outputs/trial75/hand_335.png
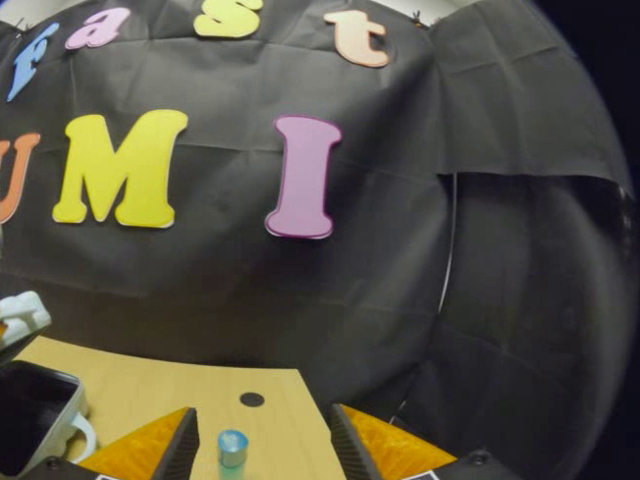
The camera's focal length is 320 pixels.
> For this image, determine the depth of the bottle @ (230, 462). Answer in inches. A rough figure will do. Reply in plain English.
The camera sees the bottle @ (230, 462) at a depth of 11 inches.
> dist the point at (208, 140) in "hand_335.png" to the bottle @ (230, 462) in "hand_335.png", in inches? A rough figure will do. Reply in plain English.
The vector from the point at (208, 140) in "hand_335.png" to the bottle @ (230, 462) in "hand_335.png" has a length of 30 inches.
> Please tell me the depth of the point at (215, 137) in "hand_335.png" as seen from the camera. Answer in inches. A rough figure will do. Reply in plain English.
The z-distance from the camera to the point at (215, 137) in "hand_335.png" is 29 inches.
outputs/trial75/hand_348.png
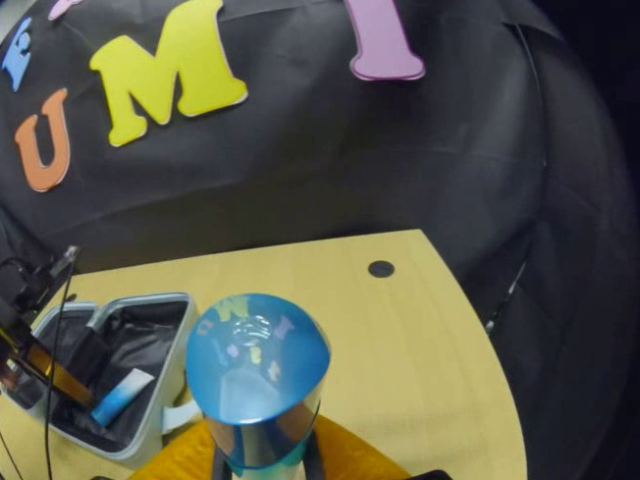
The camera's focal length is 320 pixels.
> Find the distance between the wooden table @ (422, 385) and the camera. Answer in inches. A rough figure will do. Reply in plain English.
The picture puts the wooden table @ (422, 385) at a depth of 16 inches.
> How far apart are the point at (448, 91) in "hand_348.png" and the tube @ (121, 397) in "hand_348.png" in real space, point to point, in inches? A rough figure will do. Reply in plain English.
distance from the point at (448, 91) in "hand_348.png" to the tube @ (121, 397) in "hand_348.png" is roughly 37 inches
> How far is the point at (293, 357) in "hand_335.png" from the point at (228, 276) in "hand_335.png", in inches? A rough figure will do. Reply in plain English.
As the crow flies, the point at (293, 357) in "hand_335.png" to the point at (228, 276) in "hand_335.png" is 12 inches.
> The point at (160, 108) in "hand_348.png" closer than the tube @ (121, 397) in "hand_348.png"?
No.
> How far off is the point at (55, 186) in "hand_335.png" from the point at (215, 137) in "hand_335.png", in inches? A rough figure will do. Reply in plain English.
Measured in 3D, the distance from the point at (215, 137) in "hand_335.png" to the point at (55, 186) in "hand_335.png" is 18 inches.
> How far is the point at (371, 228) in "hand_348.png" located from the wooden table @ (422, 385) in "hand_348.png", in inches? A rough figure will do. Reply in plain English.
Measured in 3D, the distance from the point at (371, 228) in "hand_348.png" to the wooden table @ (422, 385) in "hand_348.png" is 19 inches.
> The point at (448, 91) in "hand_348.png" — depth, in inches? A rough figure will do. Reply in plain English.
The point at (448, 91) in "hand_348.png" has a depth from the camera of 25 inches.
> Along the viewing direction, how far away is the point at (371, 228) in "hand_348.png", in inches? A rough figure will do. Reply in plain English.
The point at (371, 228) in "hand_348.png" sits 32 inches from the camera.
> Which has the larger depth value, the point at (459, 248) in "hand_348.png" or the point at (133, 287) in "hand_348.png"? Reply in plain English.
Of the pair the point at (459, 248) in "hand_348.png" and the point at (133, 287) in "hand_348.png", the one farther out is the point at (459, 248) in "hand_348.png".
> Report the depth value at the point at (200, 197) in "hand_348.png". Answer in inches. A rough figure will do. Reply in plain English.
The point at (200, 197) in "hand_348.png" sits 29 inches from the camera.
